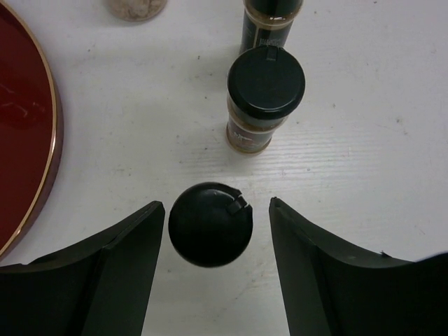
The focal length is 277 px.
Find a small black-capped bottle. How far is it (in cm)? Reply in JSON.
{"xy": [211, 227], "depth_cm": 13.0}
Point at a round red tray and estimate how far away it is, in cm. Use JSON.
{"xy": [35, 140], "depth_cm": 23.5}
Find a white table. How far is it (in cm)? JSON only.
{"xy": [350, 175], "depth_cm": 24.2}
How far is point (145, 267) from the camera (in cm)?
11.7
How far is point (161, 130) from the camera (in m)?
0.245
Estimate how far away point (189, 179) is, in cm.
23.9
